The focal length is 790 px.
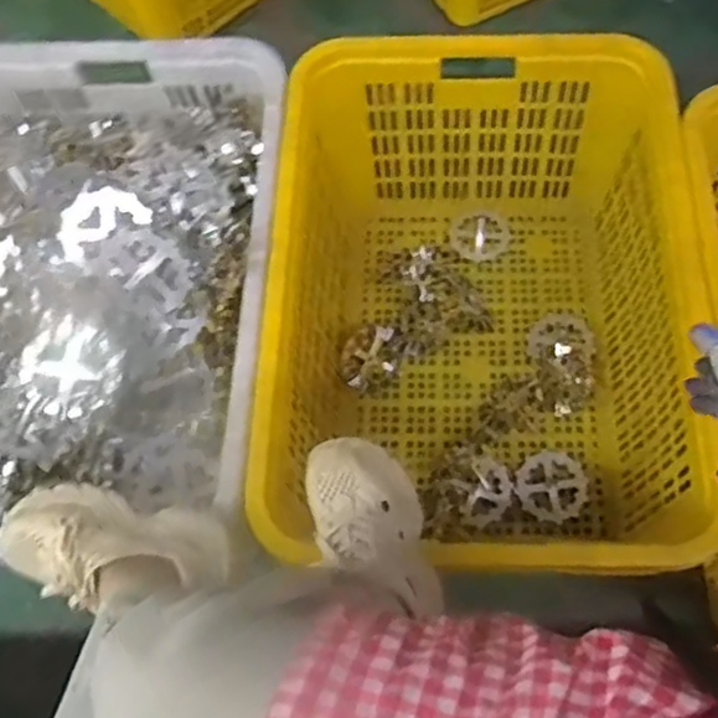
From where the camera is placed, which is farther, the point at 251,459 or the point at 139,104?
the point at 139,104

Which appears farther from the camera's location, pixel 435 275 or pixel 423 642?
pixel 435 275

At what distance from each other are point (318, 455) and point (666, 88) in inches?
30.21

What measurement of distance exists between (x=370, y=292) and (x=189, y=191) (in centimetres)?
42.9

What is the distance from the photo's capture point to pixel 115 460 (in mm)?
1155

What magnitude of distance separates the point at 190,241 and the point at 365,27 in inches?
33.98

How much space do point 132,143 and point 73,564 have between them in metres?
0.748

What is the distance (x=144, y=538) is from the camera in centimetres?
89.2

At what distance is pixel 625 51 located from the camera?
1.138 metres

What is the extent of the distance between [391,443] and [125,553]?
1.888ft

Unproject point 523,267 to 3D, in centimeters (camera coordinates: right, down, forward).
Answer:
(30.9, -17.2, 144.9)

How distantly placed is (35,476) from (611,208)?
0.996 m

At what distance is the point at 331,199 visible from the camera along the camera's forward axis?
4.443ft

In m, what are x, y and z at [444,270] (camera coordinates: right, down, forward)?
(0.155, -0.159, 1.405)

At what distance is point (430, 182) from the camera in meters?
1.461

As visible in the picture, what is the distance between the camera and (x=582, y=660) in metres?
0.465

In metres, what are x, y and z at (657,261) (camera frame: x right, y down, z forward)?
(0.449, -0.147, 1.151)

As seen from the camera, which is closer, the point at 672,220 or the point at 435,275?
the point at 672,220

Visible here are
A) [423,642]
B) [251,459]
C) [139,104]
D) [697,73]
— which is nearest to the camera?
[423,642]

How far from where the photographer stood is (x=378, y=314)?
4.699ft

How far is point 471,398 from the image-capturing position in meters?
1.365

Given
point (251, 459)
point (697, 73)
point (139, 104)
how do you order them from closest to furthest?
point (251, 459) → point (139, 104) → point (697, 73)

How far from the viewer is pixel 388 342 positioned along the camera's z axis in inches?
55.10
